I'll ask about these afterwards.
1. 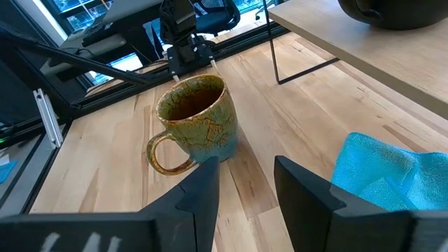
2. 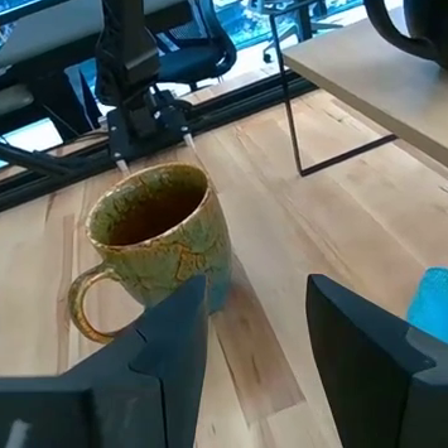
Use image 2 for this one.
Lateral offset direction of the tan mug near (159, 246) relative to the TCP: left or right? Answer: Left
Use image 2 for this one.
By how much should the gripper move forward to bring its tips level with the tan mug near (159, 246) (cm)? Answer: 15.9cm
